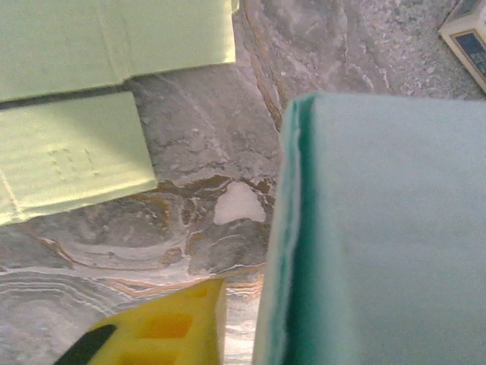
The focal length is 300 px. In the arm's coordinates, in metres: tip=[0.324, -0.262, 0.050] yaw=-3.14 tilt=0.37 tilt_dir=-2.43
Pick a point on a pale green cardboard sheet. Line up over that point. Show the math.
Pale green cardboard sheet: pixel (73, 153)
Spot straight below the gripper: (228, 251)
Error right in the image ≈ -0.052 m
Error up in the image ≈ 0.043 m
Image right, in the arm's axes = (cos(yaw), sin(yaw)) = (cos(-3.14), sin(-3.14)) = (-1.000, -0.002)
Image up, in the arm's axes = (-sin(yaw), cos(yaw)) = (0.002, -1.000)
Move = error right × image right + error up × image up = -0.052 × (-1.000, -0.002) + 0.043 × (0.002, -1.000) = (0.052, -0.043) m
Goal = tip + move = (0.324, -0.262) + (0.052, -0.043) = (0.376, -0.305) m
Distance to move = √(0.052² + (-0.043)²) = 0.067 m
Already lined up (within 0.02 m)? 0.067 ≥ 0.02, so no
